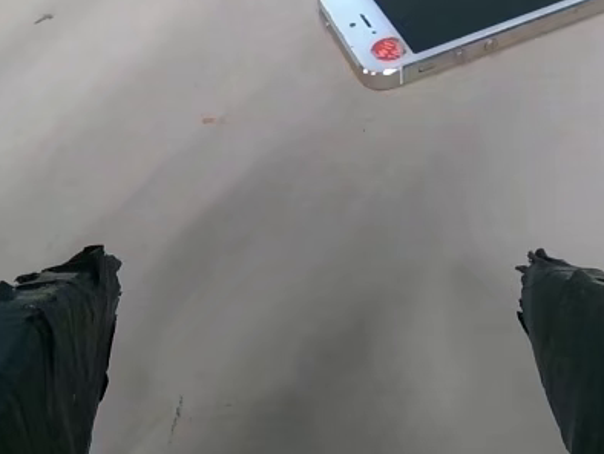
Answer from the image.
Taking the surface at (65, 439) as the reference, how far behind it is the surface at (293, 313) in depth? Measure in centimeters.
About 6.8 cm

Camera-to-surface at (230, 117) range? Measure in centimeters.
About 18.8 cm

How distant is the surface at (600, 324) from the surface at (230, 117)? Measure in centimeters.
About 13.1 cm

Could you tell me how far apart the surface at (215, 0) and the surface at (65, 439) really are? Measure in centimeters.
About 19.7 cm

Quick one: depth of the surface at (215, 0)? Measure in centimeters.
About 23.3 cm

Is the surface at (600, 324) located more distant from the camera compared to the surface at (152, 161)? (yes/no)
No

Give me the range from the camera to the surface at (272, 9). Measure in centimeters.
About 22.0 cm

